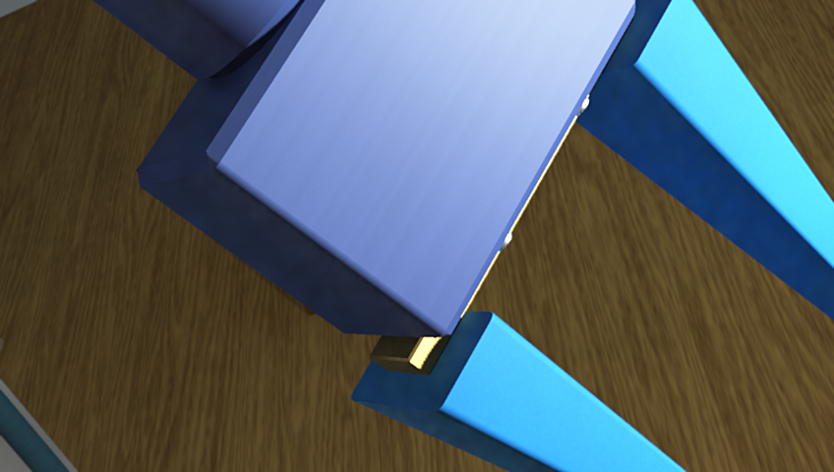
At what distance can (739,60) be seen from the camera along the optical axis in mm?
2790

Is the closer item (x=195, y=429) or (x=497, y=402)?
(x=497, y=402)

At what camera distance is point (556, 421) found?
30.4cm

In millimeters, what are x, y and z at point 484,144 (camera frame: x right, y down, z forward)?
(13, -18, 292)

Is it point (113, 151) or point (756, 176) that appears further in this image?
point (113, 151)

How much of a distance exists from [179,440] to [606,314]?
0.797 m

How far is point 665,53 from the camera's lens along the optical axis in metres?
0.317

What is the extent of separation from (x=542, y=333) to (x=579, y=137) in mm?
526

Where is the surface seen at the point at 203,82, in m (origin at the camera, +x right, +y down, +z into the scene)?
(-0.044, -0.032, 0.305)

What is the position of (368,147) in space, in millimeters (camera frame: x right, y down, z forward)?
(-9, -17, 280)

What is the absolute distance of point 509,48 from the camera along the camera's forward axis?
296 millimetres

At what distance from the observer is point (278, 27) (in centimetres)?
28.0

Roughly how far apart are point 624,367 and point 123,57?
216.3 cm

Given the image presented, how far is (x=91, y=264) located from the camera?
3.248 meters

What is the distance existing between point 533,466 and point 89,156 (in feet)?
11.331

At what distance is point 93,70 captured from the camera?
13.268 feet

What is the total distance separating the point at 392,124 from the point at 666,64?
69mm

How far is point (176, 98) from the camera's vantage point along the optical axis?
3692mm

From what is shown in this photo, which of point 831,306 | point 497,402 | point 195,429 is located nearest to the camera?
point 497,402

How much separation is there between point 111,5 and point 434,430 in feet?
0.362

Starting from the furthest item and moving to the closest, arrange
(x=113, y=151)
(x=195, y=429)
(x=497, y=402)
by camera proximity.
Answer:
(x=113, y=151), (x=195, y=429), (x=497, y=402)

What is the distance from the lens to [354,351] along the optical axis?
103.06 inches

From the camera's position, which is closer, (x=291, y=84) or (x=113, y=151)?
(x=291, y=84)
